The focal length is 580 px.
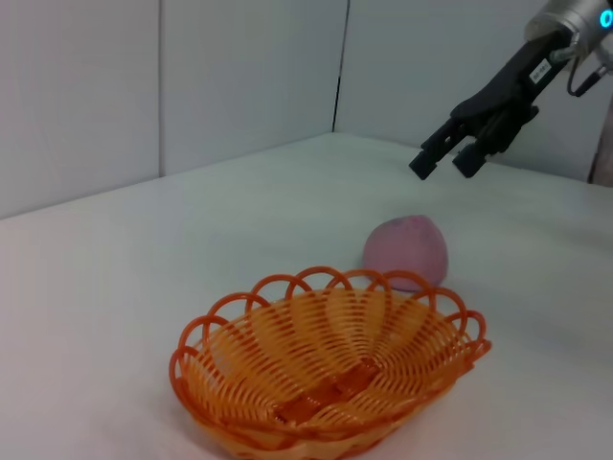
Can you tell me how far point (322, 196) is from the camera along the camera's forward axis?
59.8cm

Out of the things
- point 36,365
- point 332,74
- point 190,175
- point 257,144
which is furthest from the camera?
point 332,74

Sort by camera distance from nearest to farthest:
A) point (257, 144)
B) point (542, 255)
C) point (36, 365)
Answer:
point (36, 365) → point (542, 255) → point (257, 144)

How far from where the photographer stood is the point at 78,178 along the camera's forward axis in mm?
519

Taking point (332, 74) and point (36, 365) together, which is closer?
point (36, 365)

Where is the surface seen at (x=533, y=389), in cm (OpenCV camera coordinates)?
(12.6, 8.5, 32.0)

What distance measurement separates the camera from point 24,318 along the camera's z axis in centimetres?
34.3

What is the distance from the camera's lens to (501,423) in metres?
0.292

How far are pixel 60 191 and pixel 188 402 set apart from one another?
0.330 metres

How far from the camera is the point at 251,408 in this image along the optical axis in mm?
278

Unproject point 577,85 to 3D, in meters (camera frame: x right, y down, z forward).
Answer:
(0.340, -0.181, 0.724)

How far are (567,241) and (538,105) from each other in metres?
0.282

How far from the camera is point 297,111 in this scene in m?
0.785

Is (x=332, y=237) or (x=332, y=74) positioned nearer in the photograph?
(x=332, y=237)

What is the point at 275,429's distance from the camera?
0.749ft

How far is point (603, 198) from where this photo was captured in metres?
0.674

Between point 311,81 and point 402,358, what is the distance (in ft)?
1.795

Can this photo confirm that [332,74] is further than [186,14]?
Yes

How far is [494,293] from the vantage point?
425 millimetres

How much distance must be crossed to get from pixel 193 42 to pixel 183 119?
0.250ft

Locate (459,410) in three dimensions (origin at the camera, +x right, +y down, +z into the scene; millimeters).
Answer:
(81, 90, 298)

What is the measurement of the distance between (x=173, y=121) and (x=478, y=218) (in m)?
0.320

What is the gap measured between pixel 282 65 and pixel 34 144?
1.122ft
